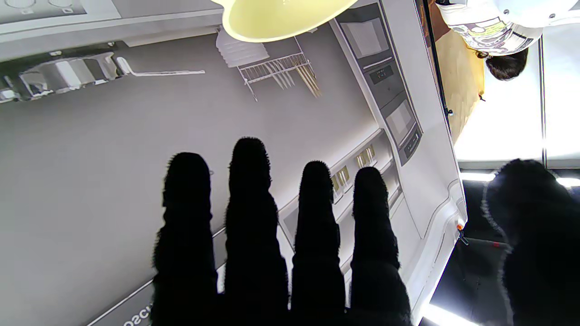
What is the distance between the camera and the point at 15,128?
0.308 meters

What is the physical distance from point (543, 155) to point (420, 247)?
2922mm

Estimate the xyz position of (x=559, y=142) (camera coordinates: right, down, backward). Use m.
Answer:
(2.787, -0.193, -2.560)

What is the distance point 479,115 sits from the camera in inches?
118.84

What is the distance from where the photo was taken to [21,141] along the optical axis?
1.018ft

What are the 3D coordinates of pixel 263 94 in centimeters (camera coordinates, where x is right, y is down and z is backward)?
(-6.8, -14.2, -52.8)

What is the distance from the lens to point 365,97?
81.2 centimetres

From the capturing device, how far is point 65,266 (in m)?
0.318

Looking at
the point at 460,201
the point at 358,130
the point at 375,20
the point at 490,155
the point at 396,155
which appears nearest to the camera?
the point at 358,130

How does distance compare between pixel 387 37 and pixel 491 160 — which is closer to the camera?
pixel 387 37

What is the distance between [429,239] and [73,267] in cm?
107.9

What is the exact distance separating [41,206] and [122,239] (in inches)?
4.06

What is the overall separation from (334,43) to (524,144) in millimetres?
3253

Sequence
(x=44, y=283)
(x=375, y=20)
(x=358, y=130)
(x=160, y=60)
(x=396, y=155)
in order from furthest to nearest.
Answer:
(x=375, y=20), (x=396, y=155), (x=358, y=130), (x=160, y=60), (x=44, y=283)

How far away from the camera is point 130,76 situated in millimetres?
390

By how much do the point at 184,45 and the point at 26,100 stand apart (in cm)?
23.7

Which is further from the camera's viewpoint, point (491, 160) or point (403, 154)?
point (491, 160)

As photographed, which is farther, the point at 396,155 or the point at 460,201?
the point at 460,201

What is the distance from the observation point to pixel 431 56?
1.133 m

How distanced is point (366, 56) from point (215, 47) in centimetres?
59.0

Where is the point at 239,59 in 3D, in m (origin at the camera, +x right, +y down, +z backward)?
(-0.115, -0.205, -0.500)

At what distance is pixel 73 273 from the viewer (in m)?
0.321

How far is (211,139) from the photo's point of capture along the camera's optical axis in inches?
17.68
